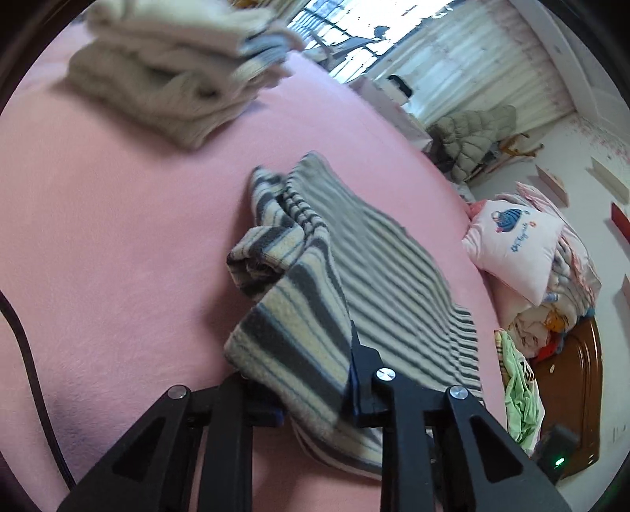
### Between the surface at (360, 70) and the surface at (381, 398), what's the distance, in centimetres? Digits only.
245.3

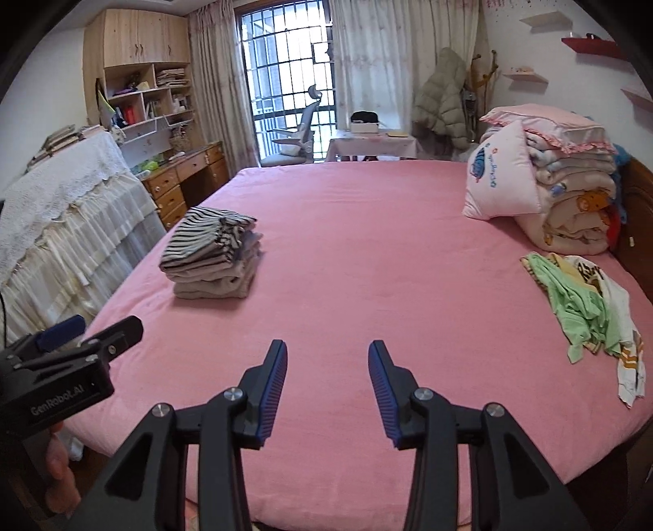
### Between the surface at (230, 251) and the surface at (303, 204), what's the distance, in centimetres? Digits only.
50.9

